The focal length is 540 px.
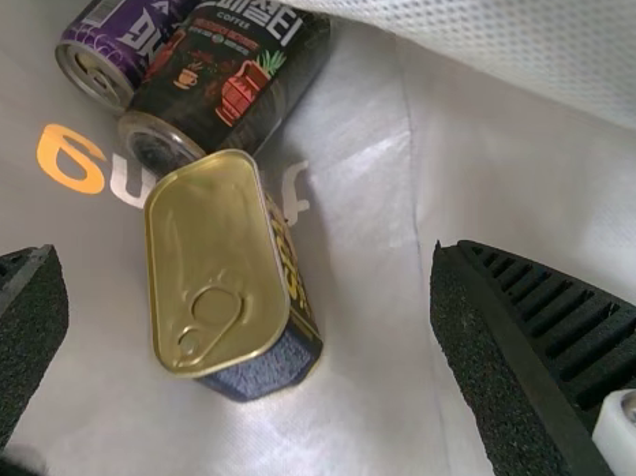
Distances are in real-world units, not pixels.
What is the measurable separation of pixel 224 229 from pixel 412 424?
12.5 cm

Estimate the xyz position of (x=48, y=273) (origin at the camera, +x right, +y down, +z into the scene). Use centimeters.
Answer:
(-5.5, 0.7, 10.6)

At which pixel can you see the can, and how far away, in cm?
(130, 19), 26.4 cm

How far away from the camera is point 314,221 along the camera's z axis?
28.8 cm

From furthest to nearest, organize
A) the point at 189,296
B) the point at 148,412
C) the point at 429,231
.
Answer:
the point at 429,231 → the point at 148,412 → the point at 189,296

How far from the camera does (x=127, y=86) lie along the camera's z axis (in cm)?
26.6

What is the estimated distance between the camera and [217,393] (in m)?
0.243

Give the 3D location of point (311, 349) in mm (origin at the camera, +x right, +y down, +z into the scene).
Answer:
(-3, 49, 239)

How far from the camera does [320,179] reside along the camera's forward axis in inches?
11.80

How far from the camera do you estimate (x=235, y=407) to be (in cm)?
24.4

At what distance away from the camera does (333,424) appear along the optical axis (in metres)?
0.246

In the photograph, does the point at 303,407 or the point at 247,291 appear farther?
the point at 303,407

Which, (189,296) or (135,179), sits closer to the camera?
(189,296)

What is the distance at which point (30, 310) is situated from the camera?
0.096 meters

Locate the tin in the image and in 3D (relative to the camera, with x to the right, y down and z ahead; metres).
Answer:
(208, 265), at (-0.045, 0.011, 0.215)

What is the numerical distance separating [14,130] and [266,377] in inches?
6.39

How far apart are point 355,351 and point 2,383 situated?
0.633ft

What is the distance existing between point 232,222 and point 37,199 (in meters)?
0.093

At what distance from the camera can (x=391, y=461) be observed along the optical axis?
9.54 inches
